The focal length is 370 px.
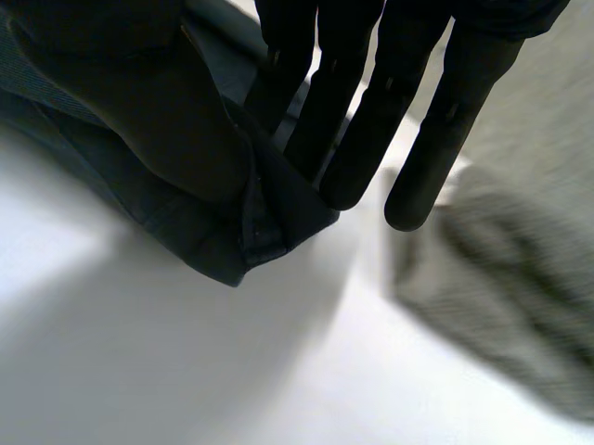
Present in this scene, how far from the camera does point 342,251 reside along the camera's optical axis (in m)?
0.229

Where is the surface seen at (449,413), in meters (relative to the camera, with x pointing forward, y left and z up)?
(0.182, -0.078, -0.097)

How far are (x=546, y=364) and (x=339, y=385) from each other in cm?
14.1

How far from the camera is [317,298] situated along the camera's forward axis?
18.9 centimetres

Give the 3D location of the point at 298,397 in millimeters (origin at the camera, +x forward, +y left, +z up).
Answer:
(145, -2, -71)

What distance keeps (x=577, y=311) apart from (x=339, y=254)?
0.150 m

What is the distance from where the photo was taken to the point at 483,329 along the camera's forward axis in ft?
0.685

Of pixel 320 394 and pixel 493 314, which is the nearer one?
pixel 320 394

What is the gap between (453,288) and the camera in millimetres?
213

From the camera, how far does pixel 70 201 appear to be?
0.152m

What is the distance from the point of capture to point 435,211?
0.968 feet

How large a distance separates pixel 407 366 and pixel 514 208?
0.116 m

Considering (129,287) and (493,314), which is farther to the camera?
(493,314)

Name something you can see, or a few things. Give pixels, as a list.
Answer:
- cloth (251, 233)

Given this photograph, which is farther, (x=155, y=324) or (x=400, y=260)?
(x=400, y=260)

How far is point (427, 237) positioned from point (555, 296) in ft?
0.280

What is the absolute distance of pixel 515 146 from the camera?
574 millimetres

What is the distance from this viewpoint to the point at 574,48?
496 millimetres
